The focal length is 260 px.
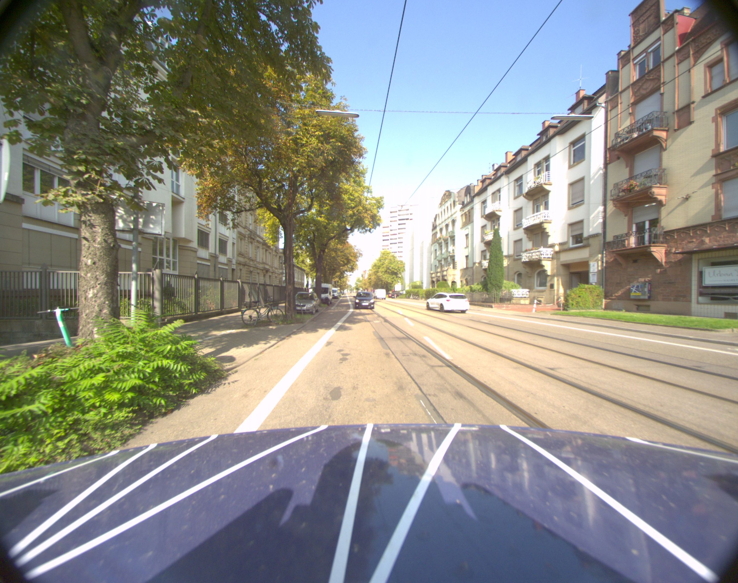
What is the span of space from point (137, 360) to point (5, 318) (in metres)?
11.7

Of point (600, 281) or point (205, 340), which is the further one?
point (600, 281)

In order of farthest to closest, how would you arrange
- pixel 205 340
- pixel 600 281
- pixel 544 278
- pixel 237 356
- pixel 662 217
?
pixel 544 278 > pixel 600 281 > pixel 662 217 > pixel 205 340 > pixel 237 356

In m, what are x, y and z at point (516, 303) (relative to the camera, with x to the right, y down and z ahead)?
(14.34, 0.89, 25.47)

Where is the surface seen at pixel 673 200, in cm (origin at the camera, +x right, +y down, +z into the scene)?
(1781, -552, 1521)

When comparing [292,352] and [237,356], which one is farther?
[292,352]

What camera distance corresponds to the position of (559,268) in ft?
75.8

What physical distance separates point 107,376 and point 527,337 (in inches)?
408

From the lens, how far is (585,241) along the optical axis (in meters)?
20.9

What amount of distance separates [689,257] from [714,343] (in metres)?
9.54

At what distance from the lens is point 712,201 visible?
44.7 feet

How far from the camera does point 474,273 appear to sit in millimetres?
38690

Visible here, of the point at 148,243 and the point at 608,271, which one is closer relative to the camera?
the point at 148,243

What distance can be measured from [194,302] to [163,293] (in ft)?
6.63

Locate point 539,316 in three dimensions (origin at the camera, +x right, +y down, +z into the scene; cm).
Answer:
(1071, 143, 1641)

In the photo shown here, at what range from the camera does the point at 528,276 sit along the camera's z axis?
26974 mm

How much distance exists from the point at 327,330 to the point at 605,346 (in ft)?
30.9

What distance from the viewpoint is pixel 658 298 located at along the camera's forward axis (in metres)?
15.9

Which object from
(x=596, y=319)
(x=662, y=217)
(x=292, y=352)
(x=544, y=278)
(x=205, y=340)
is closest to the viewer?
(x=292, y=352)

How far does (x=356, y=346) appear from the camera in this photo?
25.0 ft

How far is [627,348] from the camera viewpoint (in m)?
7.53

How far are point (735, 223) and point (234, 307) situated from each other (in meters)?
27.1

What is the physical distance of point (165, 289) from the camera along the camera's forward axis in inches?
398
